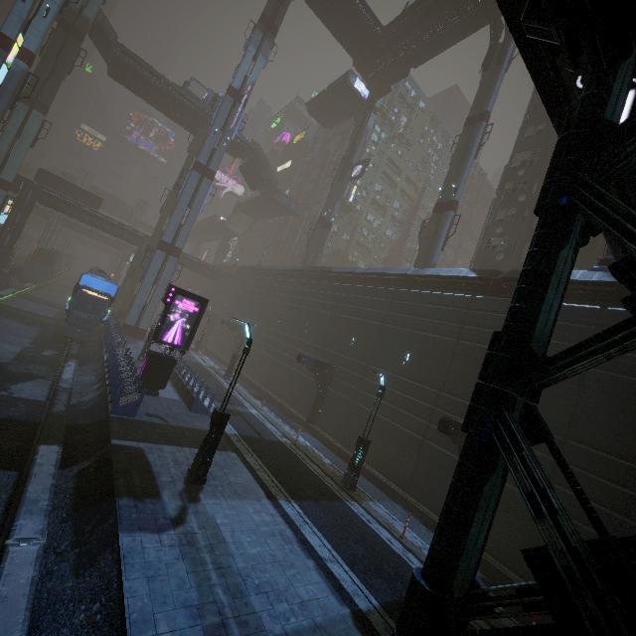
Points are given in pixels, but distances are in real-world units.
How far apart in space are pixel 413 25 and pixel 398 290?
31172mm

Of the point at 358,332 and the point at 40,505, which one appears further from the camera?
the point at 358,332

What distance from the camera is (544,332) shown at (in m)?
4.07

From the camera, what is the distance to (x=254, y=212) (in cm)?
6281

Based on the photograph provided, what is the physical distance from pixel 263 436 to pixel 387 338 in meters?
10.8

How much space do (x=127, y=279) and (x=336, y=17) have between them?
1672 inches

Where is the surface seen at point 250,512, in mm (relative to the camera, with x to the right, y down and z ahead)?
(-2172, 6291, 10297)

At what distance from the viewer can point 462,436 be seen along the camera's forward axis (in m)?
14.2

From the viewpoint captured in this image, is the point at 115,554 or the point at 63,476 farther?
the point at 63,476

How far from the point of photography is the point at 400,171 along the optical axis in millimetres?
65125

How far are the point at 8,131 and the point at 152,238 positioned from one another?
52.0 feet

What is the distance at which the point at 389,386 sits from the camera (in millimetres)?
21125

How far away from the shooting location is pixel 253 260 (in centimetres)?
7912

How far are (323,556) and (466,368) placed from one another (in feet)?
40.6

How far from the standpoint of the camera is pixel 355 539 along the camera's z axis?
1110 cm

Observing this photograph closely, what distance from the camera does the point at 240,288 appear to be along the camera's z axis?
154ft

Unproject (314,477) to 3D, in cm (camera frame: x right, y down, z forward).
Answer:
(-16, 752, 1500)

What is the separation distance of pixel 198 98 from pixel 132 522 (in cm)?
5040

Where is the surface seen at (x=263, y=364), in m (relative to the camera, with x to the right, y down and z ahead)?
(-5.91, 5.04, 34.69)

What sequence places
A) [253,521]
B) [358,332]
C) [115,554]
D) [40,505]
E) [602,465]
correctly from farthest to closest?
1. [358,332]
2. [602,465]
3. [253,521]
4. [40,505]
5. [115,554]

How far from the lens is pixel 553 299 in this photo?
4.12 m

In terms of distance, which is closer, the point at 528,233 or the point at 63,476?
the point at 63,476

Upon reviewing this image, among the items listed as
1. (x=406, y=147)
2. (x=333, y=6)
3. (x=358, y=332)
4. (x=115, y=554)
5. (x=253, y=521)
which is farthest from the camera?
(x=406, y=147)
